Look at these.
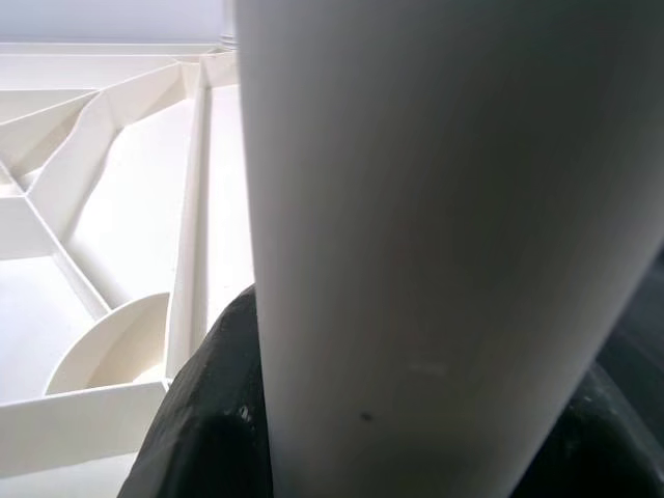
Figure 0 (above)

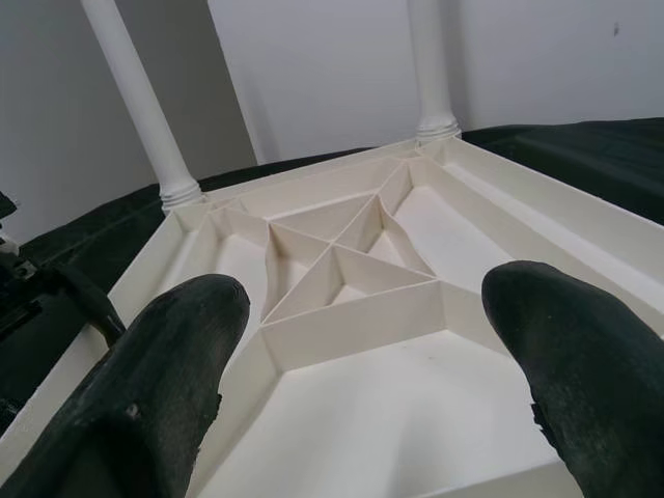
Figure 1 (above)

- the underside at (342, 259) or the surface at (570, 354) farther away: underside at (342, 259)
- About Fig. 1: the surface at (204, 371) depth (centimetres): 8
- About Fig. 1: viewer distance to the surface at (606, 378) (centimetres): 6
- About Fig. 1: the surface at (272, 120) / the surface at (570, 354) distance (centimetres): 68
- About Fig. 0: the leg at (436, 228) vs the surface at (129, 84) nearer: leg at (436, 228)
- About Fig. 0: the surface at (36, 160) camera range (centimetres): 25
